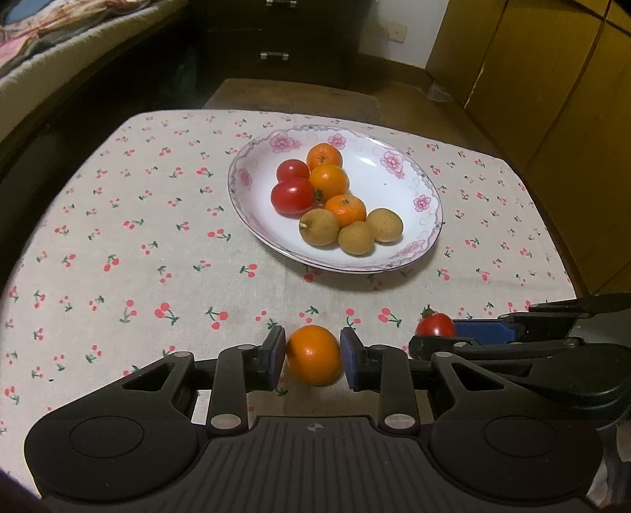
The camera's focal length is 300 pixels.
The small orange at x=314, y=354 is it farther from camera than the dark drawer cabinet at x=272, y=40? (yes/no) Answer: no
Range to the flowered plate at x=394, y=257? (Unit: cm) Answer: 21.9 cm
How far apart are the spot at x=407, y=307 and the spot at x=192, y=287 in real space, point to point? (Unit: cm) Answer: 16.3 cm
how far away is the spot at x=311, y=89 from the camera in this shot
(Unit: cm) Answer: 45.1 cm
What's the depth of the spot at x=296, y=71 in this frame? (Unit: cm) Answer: 86.0 cm
